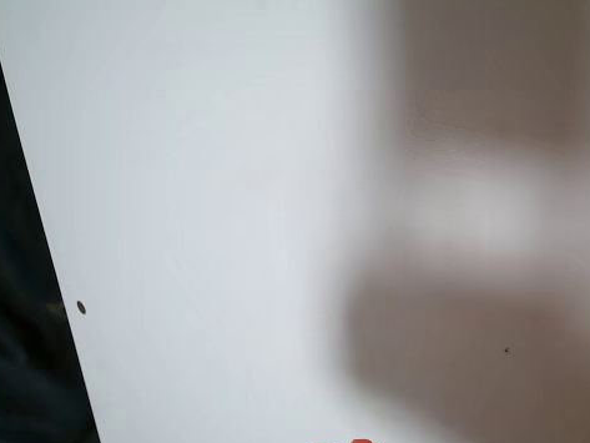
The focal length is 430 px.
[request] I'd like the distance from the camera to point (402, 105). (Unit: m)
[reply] 0.096
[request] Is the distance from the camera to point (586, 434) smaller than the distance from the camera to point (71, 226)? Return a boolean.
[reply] True
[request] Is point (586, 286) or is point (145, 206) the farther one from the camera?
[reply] point (145, 206)
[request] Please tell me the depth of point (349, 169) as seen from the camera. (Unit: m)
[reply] 0.109
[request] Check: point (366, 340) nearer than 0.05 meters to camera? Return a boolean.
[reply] False
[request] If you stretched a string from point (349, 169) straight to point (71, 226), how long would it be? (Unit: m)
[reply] 0.153
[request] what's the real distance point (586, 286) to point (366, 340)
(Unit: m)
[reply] 0.058
